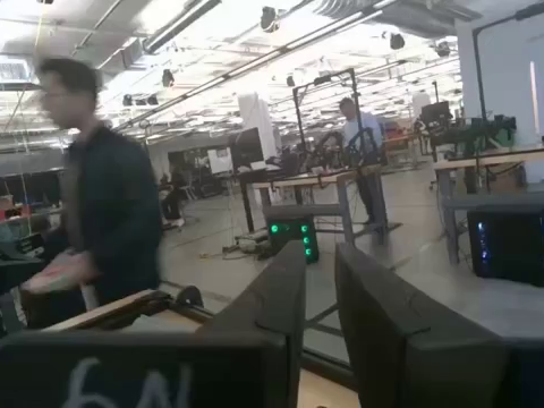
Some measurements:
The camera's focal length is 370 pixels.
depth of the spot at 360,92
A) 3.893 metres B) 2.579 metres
A

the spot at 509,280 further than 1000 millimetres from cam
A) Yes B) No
A

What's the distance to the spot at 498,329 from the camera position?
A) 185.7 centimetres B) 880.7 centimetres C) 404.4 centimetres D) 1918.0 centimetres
A

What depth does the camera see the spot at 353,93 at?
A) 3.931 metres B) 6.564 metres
A

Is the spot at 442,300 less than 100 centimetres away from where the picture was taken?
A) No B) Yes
A

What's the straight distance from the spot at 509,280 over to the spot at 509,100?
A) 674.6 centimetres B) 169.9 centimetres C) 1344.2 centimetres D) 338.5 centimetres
B

